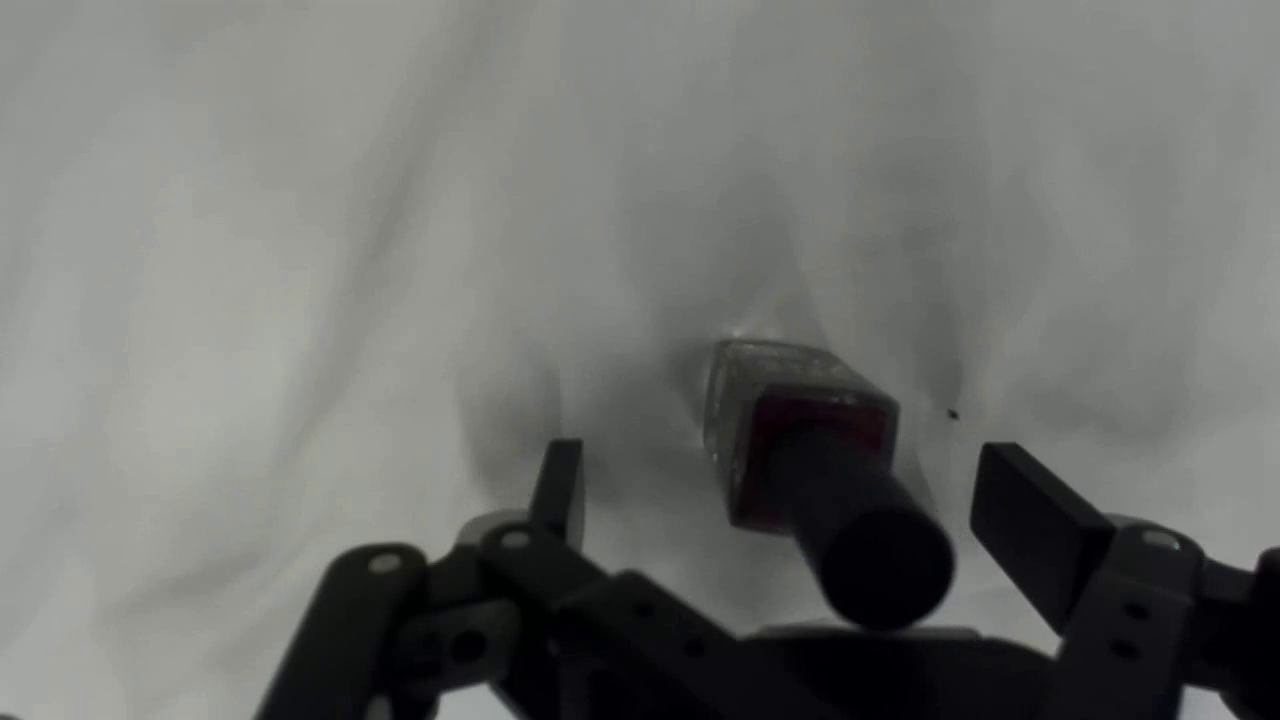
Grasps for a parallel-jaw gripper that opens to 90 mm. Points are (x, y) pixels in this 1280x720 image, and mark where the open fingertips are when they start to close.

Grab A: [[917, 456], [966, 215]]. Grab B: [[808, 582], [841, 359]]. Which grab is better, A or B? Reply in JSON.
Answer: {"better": "B", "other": "finger_hits_object"}

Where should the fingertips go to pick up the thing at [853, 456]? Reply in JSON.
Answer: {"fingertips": [[723, 541], [929, 411]]}

